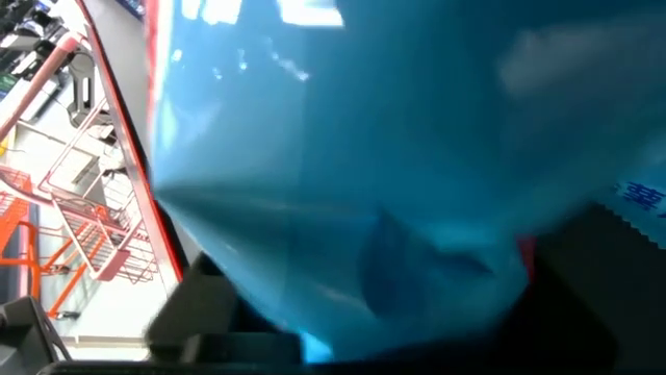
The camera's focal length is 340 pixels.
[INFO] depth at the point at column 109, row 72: 48.8 centimetres.
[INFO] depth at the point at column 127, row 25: 54.4 centimetres.
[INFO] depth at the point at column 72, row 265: 208.3 centimetres.
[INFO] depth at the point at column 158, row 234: 25.3 centimetres.
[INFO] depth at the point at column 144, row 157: 32.7 centimetres.
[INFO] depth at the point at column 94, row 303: 188.1 centimetres.
